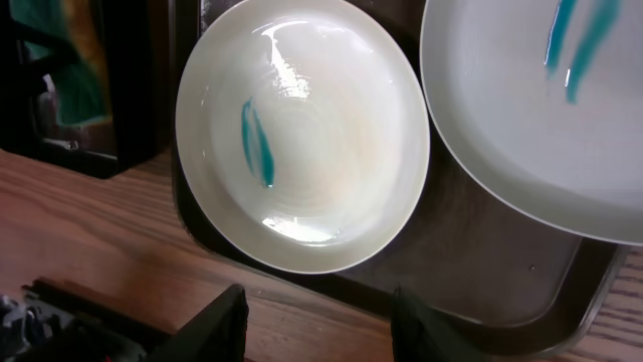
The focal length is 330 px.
is the point at (527, 47) nearer to camera compared to the smeared plate located at (301, 132)
Reply YES or NO. Answer: YES.
Which one's further back, the tray located at (472, 272) or the point at (126, 275)? Answer: point at (126, 275)
The tray located at (472, 272) is how far from the smeared plate located at (301, 132)? Use inches. No need to be exact. Answer: 6
Could you estimate how far the point at (573, 229) is from the camera? Use inches. No need to be exact. Answer: 6
Give an estimate of the distance between the point at (573, 229) and the point at (527, 47). Use inches. No need to be exact. Answer: 4
